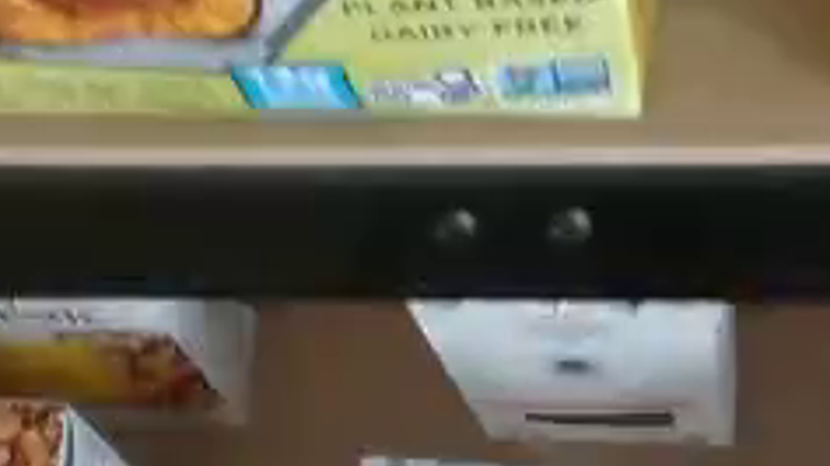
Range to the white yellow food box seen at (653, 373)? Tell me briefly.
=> About 0.927 m.
